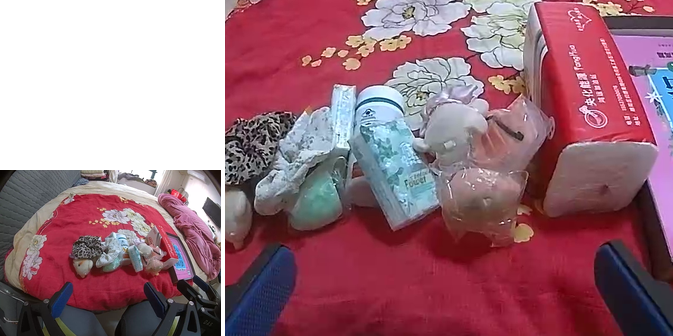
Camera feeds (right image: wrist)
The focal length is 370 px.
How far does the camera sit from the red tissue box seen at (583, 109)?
23.5 cm.
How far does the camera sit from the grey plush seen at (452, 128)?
27.3 cm.
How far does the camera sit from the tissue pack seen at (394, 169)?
25.6 cm.
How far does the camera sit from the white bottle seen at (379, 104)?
32.9 cm.
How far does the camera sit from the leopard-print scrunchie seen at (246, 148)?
29.0 cm.
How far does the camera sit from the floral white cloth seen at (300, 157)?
26.1 cm.
